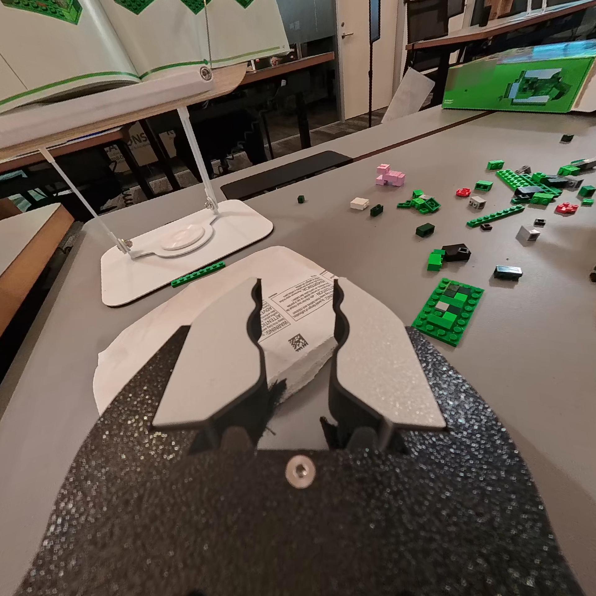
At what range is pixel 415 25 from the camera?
244.7 centimetres

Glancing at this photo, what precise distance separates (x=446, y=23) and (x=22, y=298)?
13.066 ft

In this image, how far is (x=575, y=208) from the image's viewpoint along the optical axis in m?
0.254

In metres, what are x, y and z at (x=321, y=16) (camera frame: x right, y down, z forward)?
(0.287, -3.402, 3.027)

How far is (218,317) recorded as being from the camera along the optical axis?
0.320 ft

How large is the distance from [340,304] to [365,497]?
0.067 m

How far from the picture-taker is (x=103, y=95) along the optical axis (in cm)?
21.9

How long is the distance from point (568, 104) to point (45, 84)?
73.8 cm

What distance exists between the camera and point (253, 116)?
4.721 ft

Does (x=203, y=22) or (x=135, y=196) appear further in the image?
(x=135, y=196)

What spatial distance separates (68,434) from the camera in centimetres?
18.0

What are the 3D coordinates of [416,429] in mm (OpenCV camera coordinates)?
(29, 32, 61)

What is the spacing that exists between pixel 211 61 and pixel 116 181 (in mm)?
2010

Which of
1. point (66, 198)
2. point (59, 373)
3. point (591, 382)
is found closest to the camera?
point (591, 382)

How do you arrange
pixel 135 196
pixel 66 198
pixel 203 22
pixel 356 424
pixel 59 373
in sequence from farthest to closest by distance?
pixel 135 196 > pixel 66 198 > pixel 203 22 > pixel 59 373 > pixel 356 424

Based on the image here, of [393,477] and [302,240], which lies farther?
[302,240]

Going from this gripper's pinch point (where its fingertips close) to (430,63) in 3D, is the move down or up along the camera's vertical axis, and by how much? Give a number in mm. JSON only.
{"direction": "up", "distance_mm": 2246}

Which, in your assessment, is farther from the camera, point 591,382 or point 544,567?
point 591,382

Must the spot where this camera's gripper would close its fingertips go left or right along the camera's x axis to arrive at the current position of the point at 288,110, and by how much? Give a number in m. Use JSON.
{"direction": "left", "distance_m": 0.142}

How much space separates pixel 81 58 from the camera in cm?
20.5

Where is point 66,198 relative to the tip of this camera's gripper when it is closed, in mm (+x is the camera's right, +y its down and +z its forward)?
(-1564, -660, 1543)

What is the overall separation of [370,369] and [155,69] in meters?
0.338

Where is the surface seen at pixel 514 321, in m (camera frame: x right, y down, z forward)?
(0.158, 0.017, 0.182)

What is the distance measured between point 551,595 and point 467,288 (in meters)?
0.199

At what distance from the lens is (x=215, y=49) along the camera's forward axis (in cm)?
27.2

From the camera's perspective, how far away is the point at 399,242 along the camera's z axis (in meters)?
0.274

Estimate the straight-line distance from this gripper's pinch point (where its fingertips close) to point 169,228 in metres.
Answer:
0.341
